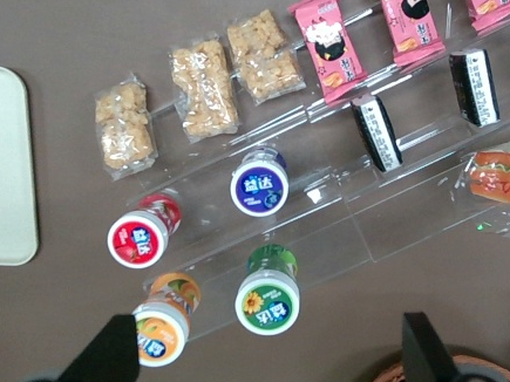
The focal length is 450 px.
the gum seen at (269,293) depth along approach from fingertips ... 22.0 cm
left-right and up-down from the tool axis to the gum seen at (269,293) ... 2.0 cm left; 8.7 cm down
